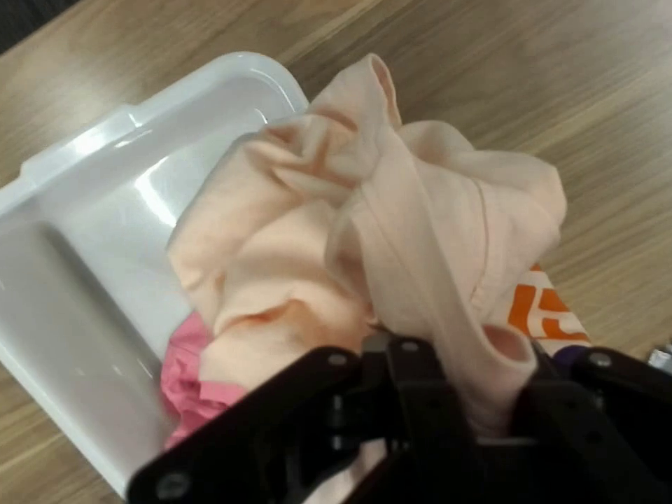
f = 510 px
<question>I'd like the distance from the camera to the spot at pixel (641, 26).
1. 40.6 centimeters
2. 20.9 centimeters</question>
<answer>1</answer>
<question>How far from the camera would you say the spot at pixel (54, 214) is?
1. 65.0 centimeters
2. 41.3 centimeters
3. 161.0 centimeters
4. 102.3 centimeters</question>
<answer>2</answer>
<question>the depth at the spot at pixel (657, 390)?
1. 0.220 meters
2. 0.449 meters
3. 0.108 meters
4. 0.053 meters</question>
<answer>3</answer>
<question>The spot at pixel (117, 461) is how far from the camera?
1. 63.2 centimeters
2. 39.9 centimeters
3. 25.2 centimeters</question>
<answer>2</answer>
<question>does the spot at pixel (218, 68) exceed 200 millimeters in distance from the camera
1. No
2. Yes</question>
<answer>2</answer>
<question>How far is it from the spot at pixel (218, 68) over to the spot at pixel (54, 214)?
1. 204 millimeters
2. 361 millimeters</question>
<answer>1</answer>
